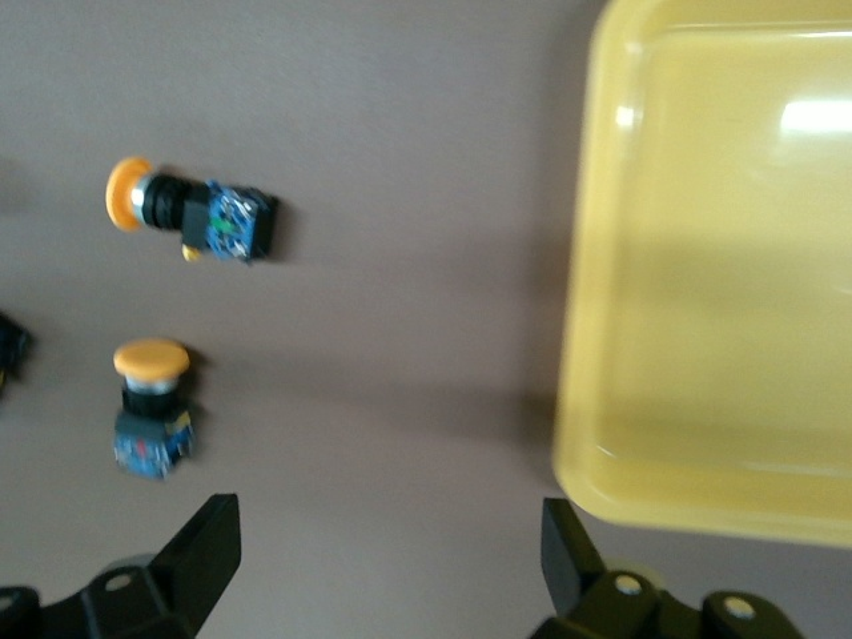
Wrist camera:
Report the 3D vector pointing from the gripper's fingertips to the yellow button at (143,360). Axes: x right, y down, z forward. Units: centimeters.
[-15.4, -3.8, 13.1]
